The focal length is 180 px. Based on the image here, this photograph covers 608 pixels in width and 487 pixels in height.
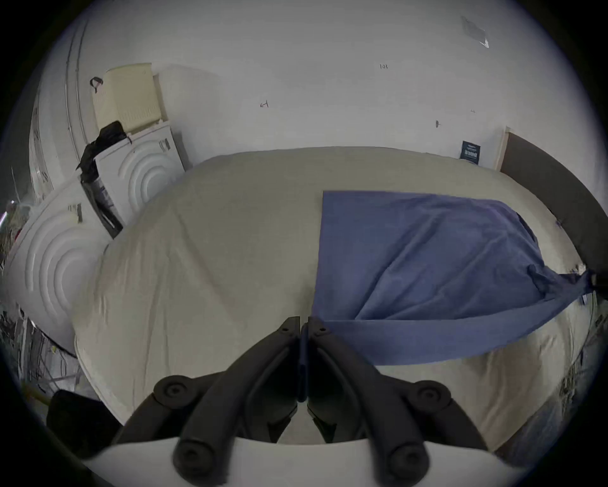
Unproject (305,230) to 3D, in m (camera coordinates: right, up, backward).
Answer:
(0.001, 0.026, -0.338)

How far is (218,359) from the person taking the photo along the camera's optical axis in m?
0.183

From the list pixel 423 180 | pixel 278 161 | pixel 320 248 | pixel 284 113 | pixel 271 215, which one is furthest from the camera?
pixel 284 113

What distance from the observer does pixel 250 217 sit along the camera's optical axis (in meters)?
0.386

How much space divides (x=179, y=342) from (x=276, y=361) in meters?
0.236

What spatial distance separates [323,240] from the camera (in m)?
0.306

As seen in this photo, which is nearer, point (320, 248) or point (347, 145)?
point (320, 248)

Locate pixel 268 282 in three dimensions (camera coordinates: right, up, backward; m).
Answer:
(-0.054, -0.058, -0.260)

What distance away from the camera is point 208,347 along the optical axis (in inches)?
7.63

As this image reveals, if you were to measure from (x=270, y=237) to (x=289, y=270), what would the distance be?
90 millimetres

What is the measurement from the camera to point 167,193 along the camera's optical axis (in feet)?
2.004

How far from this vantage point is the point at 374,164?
1.919 feet

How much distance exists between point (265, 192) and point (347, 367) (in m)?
0.472

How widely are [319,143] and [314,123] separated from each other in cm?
11.9

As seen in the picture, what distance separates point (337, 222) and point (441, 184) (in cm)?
43.7

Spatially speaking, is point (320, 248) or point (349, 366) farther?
point (320, 248)

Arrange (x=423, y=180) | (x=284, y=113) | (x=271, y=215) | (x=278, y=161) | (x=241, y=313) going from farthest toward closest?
(x=284, y=113), (x=278, y=161), (x=423, y=180), (x=271, y=215), (x=241, y=313)

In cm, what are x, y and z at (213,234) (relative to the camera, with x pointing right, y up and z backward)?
(-19.7, 2.0, -35.8)

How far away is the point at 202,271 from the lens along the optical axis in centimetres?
28.6

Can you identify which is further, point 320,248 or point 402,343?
point 320,248

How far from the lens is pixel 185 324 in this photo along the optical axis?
0.712ft

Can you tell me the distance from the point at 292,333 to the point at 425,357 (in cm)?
14.1

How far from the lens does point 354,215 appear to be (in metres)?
0.337
